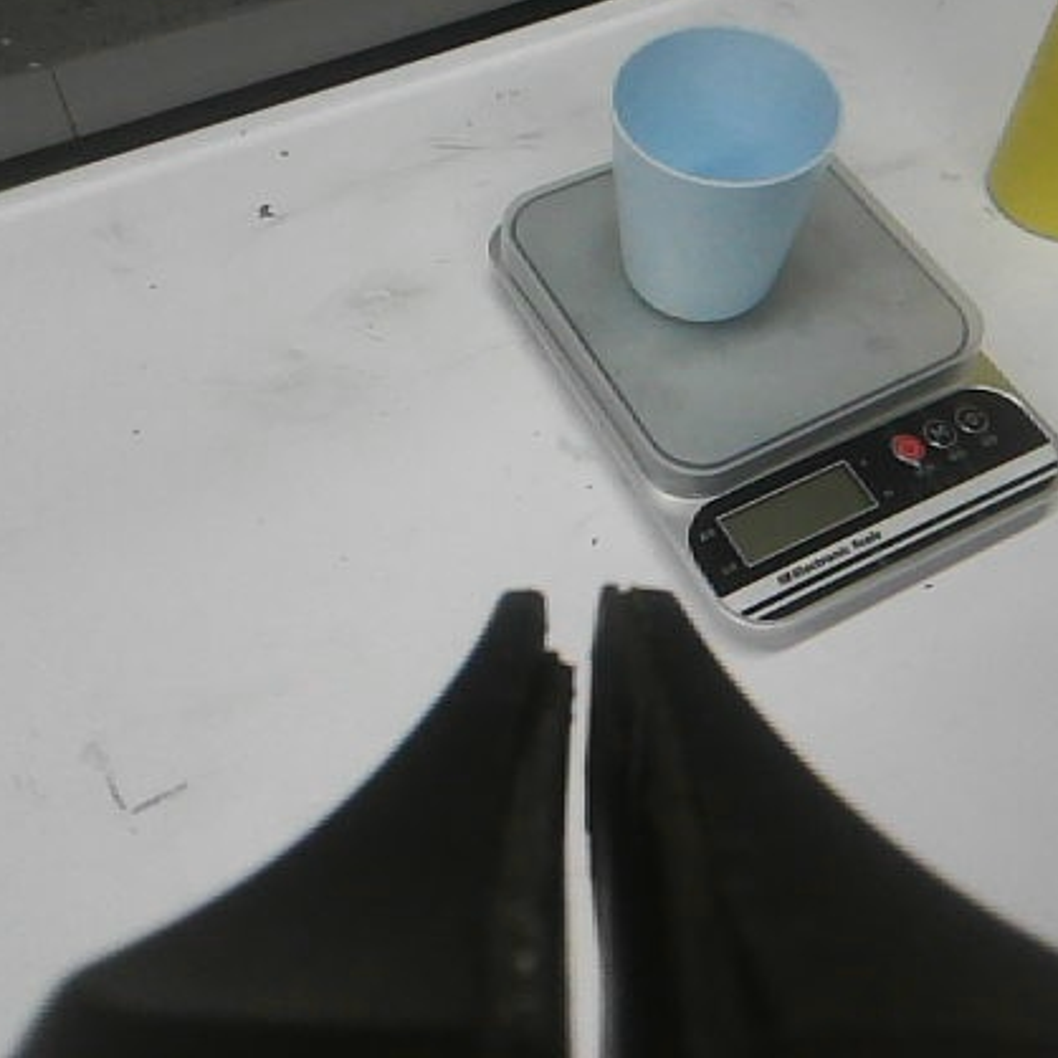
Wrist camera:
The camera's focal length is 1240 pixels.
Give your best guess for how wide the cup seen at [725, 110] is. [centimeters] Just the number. 7
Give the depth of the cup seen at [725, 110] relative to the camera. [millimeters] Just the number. 435
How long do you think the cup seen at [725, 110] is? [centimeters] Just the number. 10
